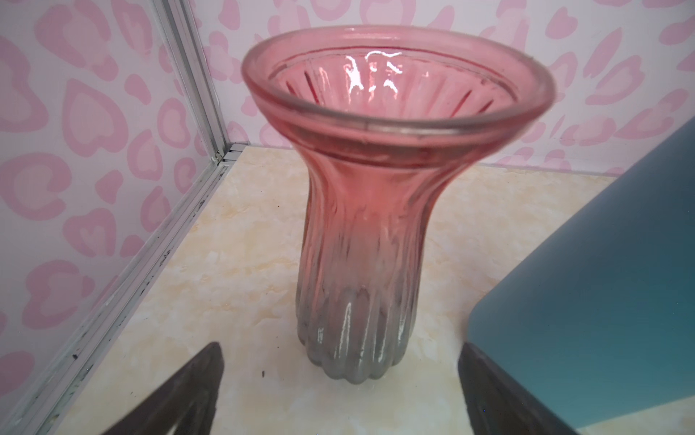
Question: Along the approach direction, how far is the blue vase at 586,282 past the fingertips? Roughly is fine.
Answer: Roughly 0.03 metres ahead of the tips.

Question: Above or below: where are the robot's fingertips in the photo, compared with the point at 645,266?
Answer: In the photo, the robot's fingertips are below the point at 645,266.

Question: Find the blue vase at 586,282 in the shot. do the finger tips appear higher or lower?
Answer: In the shot, the finger tips appear lower than the blue vase at 586,282.

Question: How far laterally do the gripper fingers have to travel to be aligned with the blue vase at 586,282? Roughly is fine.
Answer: Estimate: 0.13 metres right.

